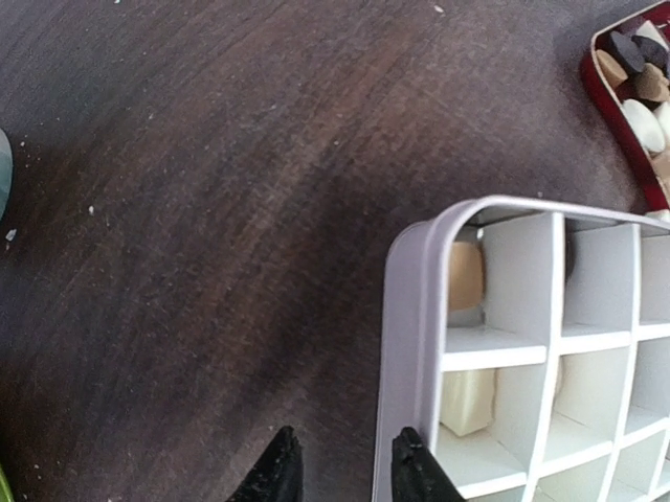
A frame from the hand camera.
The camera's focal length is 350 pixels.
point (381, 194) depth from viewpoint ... 5.7 in
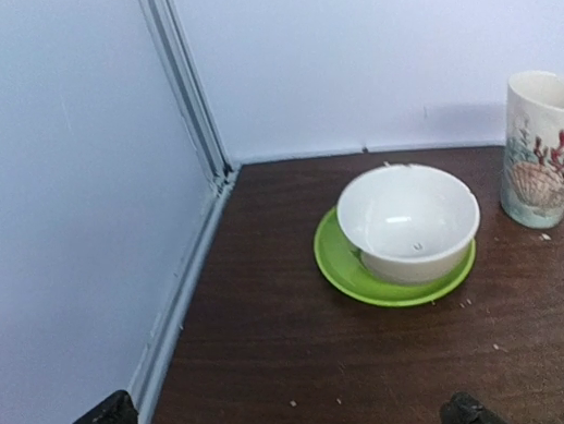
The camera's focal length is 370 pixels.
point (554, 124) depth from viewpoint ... 9.3 in
